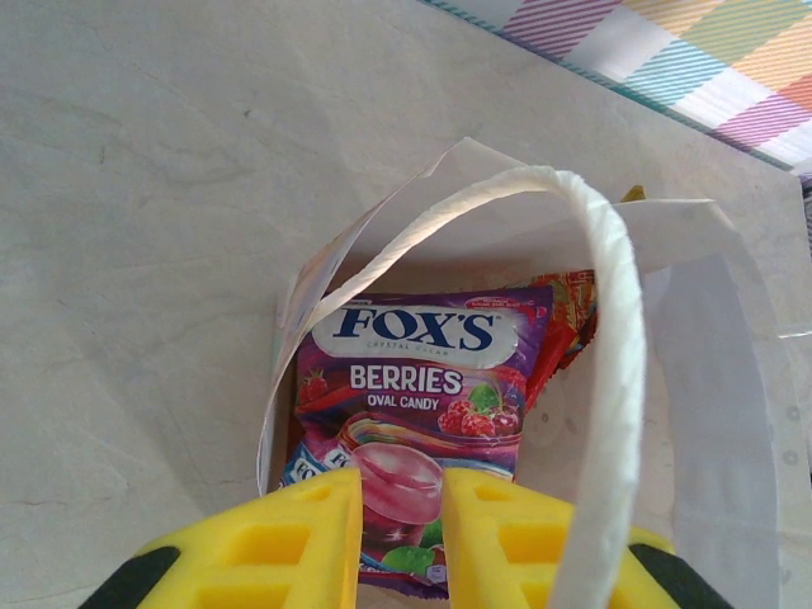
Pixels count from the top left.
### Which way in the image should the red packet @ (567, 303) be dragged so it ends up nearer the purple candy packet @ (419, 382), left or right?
left

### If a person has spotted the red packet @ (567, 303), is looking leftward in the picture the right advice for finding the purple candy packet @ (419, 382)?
yes

